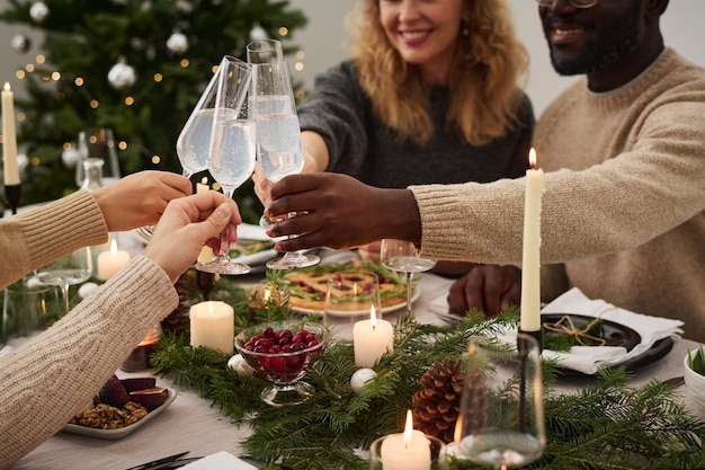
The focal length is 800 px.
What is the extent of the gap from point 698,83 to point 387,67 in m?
0.98

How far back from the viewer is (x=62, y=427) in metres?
1.13

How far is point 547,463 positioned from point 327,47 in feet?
13.5

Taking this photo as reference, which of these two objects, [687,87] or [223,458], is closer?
[223,458]

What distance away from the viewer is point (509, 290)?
1735mm

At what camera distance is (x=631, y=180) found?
64.6 inches

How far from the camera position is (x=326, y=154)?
93.9 inches

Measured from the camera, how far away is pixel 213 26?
12.0ft

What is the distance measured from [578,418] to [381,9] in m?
1.75

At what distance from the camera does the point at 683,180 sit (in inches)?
69.3

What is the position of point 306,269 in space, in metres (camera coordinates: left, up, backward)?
(0.11, -0.09, -2.00)

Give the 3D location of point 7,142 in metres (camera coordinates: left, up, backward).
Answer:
(0.89, 0.24, -2.05)

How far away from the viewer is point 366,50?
2646 millimetres

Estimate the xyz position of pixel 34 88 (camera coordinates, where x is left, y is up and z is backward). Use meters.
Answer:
(1.49, 0.68, -3.72)

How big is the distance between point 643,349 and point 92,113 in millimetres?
2900

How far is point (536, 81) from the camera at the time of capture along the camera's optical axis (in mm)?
3936

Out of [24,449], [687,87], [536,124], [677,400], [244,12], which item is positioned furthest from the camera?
[244,12]

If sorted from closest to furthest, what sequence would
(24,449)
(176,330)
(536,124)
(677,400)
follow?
(24,449) → (677,400) → (176,330) → (536,124)

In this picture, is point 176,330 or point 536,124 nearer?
point 176,330

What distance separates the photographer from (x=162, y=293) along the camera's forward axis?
119 cm

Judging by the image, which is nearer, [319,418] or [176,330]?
[319,418]

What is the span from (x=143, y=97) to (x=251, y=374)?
2.54m

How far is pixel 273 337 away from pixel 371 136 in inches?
59.3
